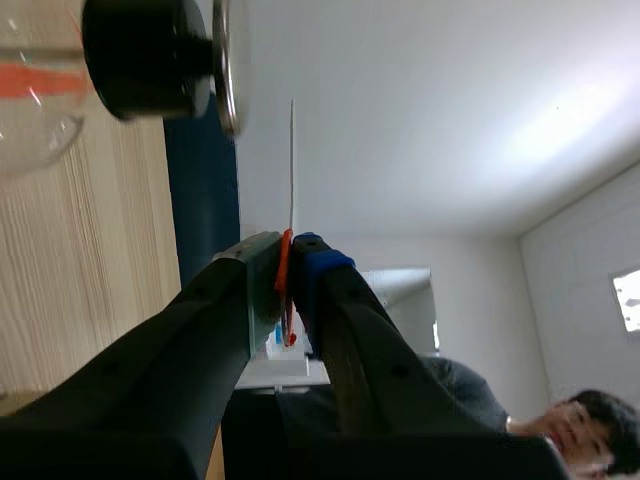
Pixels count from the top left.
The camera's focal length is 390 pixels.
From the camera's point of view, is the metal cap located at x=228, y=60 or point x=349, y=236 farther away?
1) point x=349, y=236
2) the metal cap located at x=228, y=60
1) point x=349, y=236

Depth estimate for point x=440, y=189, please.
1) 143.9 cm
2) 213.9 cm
2) 213.9 cm

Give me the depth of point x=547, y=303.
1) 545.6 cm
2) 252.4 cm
2) 252.4 cm

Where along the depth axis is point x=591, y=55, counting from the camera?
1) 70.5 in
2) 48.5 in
2) 48.5 in

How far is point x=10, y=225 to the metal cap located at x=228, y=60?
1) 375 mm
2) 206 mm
2) 206 mm

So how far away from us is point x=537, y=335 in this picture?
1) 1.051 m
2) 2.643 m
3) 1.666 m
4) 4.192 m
2) 2.643 m

